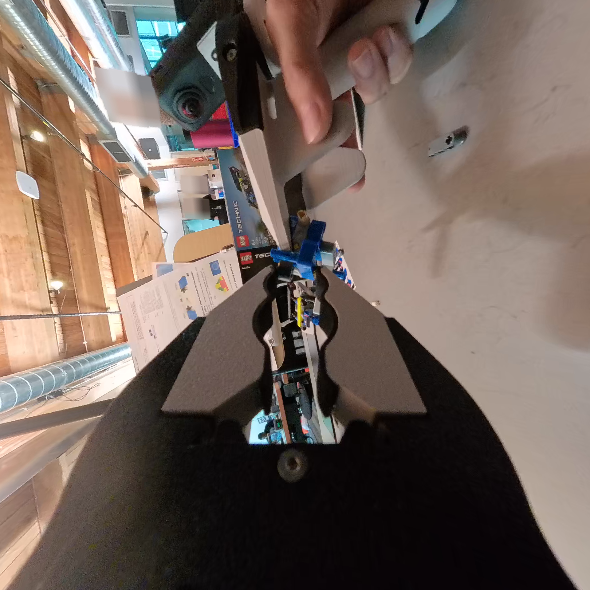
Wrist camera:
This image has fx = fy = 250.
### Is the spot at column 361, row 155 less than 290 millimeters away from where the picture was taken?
yes

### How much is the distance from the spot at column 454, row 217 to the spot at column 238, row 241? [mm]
337 millimeters

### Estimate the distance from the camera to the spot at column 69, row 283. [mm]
3789 millimeters

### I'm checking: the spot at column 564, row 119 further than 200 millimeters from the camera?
no

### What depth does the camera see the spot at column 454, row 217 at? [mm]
158 millimeters

